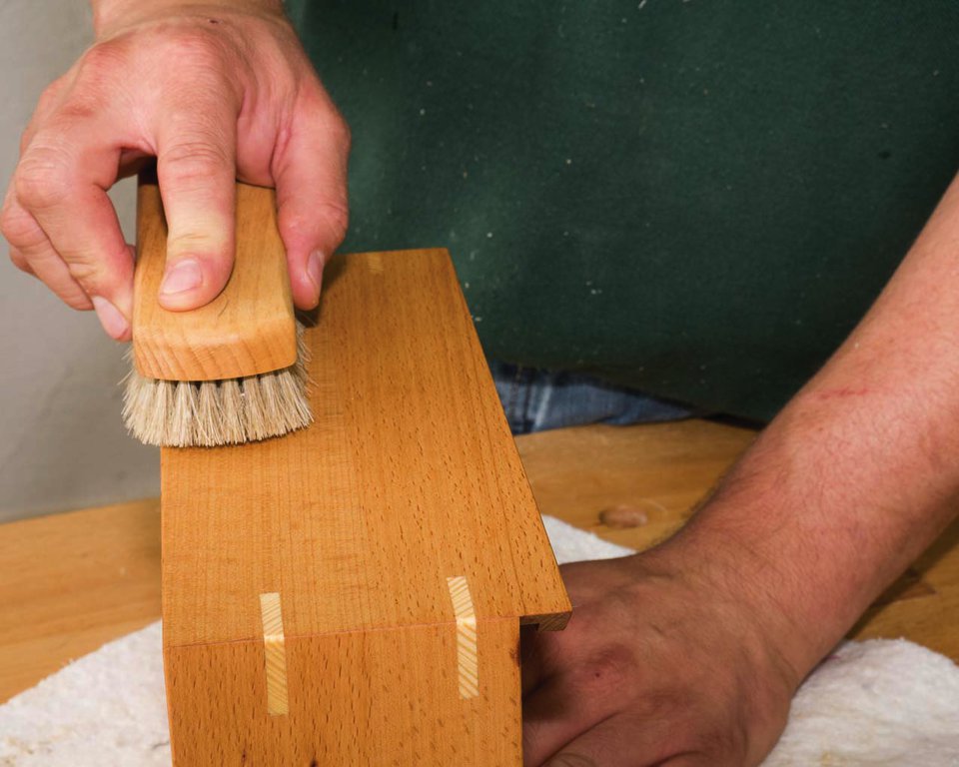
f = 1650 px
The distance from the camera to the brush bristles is twenty inches.
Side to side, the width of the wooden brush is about two inches.
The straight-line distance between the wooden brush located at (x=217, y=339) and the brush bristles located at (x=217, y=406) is one inch.
